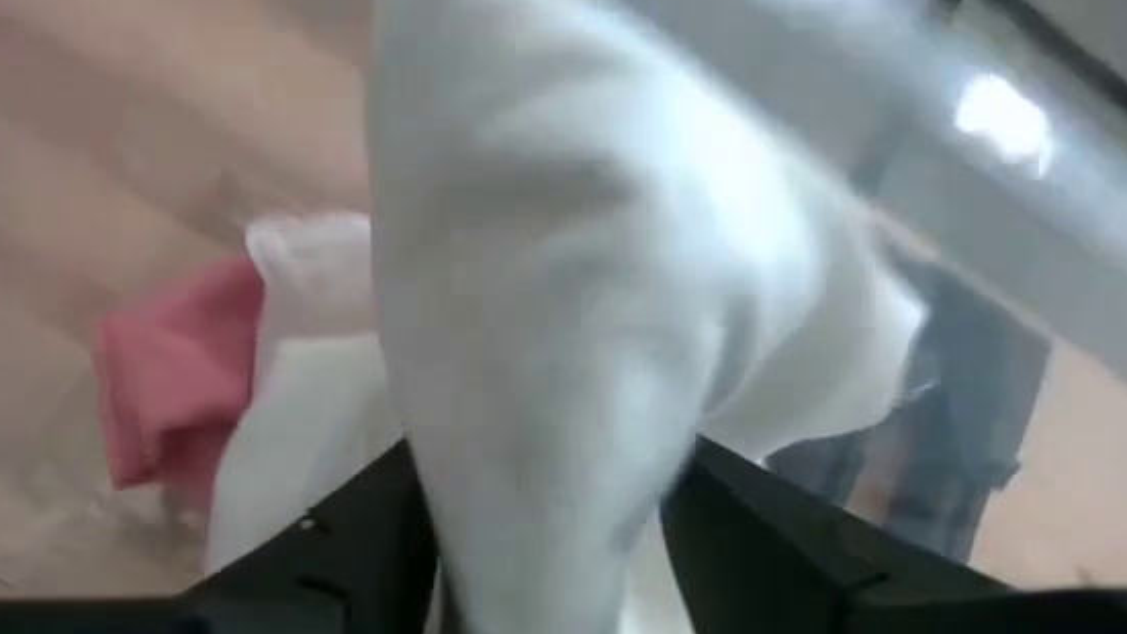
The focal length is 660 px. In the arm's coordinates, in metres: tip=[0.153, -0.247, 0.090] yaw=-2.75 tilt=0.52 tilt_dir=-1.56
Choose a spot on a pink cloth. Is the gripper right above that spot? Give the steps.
Pink cloth: at (164, 387)
Spot straight below the gripper: (559, 449)
Offset right in the image ≈ -0.077 m
Offset up in the image ≈ 0.011 m
Image right, in the arm's axes = (cos(yaw), sin(yaw)) = (cos(-2.75), sin(-2.75)) = (-0.924, -0.382)
Image up, in the arm's axes = (-sin(yaw), cos(yaw)) = (0.382, -0.924)
Move = offset right × image right + offset up × image up = -0.077 × (-0.924, -0.382) + 0.011 × (0.382, -0.924) = (0.075, 0.019) m
Target = tip + move = (0.153, -0.247) + (0.075, 0.019) = (0.228, -0.228) m
Length of the move = √(0.075² + 0.019²) = 0.077 m
Lined up (within 0.02 m)? 0.077 ≥ 0.02, so no
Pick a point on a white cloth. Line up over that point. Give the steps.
White cloth: at (606, 375)
Spot straight below the gripper: (559, 449)
Offset right in the image ≈ -0.004 m
Offset up in the image ≈ 0.010 m
Image right, in the arm's axes = (cos(yaw), sin(yaw)) = (cos(-2.75), sin(-2.75)) = (-0.924, -0.382)
Image up, in the arm's axes = (-sin(yaw), cos(yaw)) = (0.382, -0.924)
Move = offset right × image right + offset up × image up = -0.004 × (-0.924, -0.382) + 0.010 × (0.382, -0.924) = (0.008, -0.008) m
Target = tip + move = (0.153, -0.247) + (0.008, -0.008) = (0.161, -0.255) m
Length of the move = √(0.008² + (-0.008)²) = 0.011 m
Already lined up (within 0.02 m)? 0.011 < 0.02, so yes
